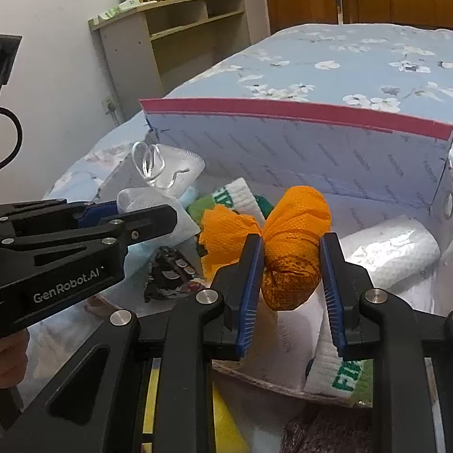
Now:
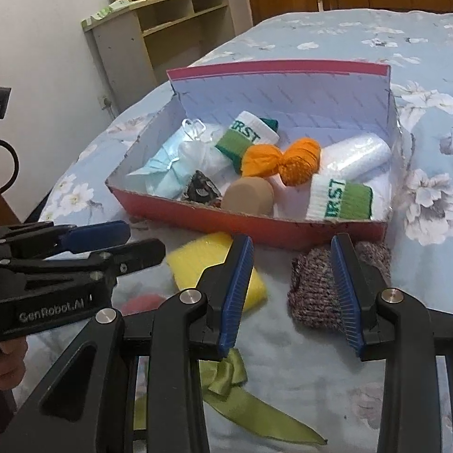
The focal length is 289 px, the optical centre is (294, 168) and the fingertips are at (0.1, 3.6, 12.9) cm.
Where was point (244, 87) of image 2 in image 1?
[238, 133]
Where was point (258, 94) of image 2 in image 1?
[257, 144]
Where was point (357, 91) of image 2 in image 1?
[398, 154]
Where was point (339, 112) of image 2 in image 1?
[369, 178]
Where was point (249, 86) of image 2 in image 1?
[243, 132]
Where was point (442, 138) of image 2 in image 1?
out of view
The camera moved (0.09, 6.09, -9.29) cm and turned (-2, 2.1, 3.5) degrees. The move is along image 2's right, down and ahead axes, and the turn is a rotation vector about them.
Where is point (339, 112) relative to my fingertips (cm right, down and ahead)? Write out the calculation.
Match in image 1: (369, 178)
Lens distortion: small
Corrected for the turn = (369, 178) rotated by (2, -2.1, -3.5) degrees = (358, 164)
Disparity in y = 164 - 112 = 52 px
Pixels from centre = 164 - 168 = -4 px
Depth = (focal length × move down - pixels from centre × move ahead) / disparity = (289 × 6.09 - (-4) × (-9.29)) / 52 = (1760.01 - 37.16) / 52 = 1722.85 / 52 = 33.1 cm
Right of the camera ≈ 5.3 cm
Down from the camera ≈ -6.6 cm
From the fingertips = (right, down, depth) - fingertips = (5.3, -6.6, 33.1) - (0.1, 3.6, 12.9) = (5.2, -10.2, 20.2) cm
Would closing now pinch that exact spot? no
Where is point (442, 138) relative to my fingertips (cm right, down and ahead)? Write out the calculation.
Match in image 1: out of view, so can't triangulate
Depth ≈ 28.5 cm
Right of the camera ≈ 16.1 cm
Down from the camera ≈ -3.3 cm
From the fingertips = (right, down, depth) - fingertips = (16.1, -3.3, 28.5) - (0.1, 3.6, 12.9) = (16.0, -6.9, 15.6) cm
Would closing now pinch that exact spot? no
